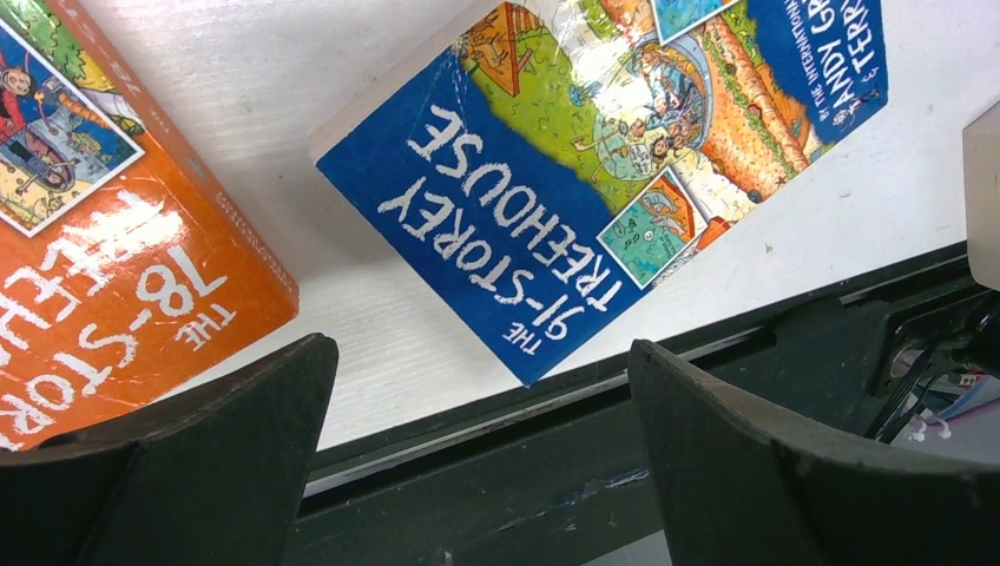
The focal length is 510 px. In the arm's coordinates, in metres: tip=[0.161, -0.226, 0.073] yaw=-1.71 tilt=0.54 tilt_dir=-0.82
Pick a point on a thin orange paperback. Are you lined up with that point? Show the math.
Thin orange paperback: at (106, 272)
Spot straight below the gripper: (445, 290)
Gap right in the picture ≈ -0.099 m
Gap up in the picture ≈ 0.020 m
Picture right, in the arm's axes = (cos(yaw), sin(yaw)) = (cos(-1.71), sin(-1.71)) = (-0.139, -0.990)
Picture up, in the arm's axes = (-sin(yaw), cos(yaw)) = (0.990, -0.139)
Move = gap right × picture right + gap up × picture up = -0.099 × (-0.139, -0.990) + 0.020 × (0.990, -0.139) = (0.034, 0.095) m
New position = tip + move = (0.161, -0.226) + (0.034, 0.095) = (0.195, -0.131) m
Length of the move = √(0.034² + 0.095²) = 0.101 m
Lined up (within 0.02 m)? 0.101 ≥ 0.02, so no
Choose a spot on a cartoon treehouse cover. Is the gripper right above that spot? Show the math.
Cartoon treehouse cover: at (567, 178)
Spot straight below the gripper: (445, 290)
Gap right in the picture ≈ 0.045 m
Gap up in the picture ≈ 0.036 m
Picture right, in the arm's axes = (cos(yaw), sin(yaw)) = (cos(-1.71), sin(-1.71)) = (-0.139, -0.990)
Picture up, in the arm's axes = (-sin(yaw), cos(yaw)) = (0.990, -0.139)
Move = gap right × picture right + gap up × picture up = 0.045 × (-0.139, -0.990) + 0.036 × (0.990, -0.139) = (0.029, -0.050) m
New position = tip + move = (0.161, -0.226) + (0.029, -0.050) = (0.190, -0.276) m
Length of the move = √(0.029² + (-0.050)²) = 0.058 m
Lined up (within 0.02 m)? 0.058 ≥ 0.02, so no
